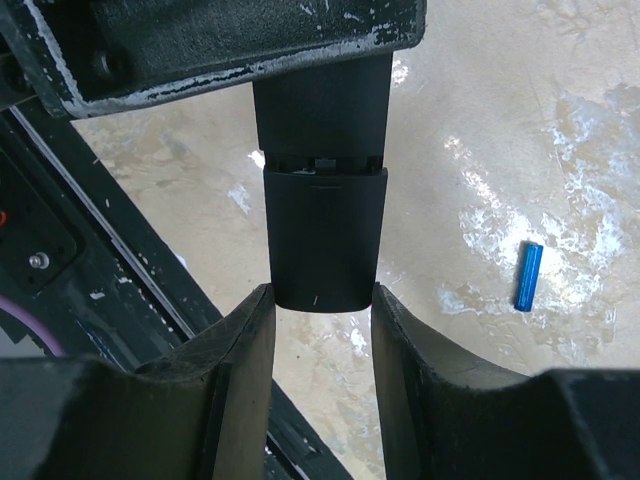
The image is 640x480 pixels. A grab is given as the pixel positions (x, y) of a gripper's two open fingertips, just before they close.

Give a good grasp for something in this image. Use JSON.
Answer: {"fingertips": [[501, 272], [553, 279]]}

